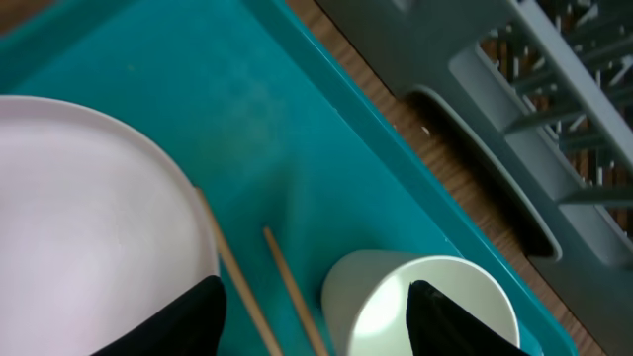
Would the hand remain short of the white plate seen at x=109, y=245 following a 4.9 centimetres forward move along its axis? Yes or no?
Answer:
Yes
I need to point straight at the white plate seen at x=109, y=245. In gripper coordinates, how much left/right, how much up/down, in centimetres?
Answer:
11 centimetres to the left, then 4 centimetres down
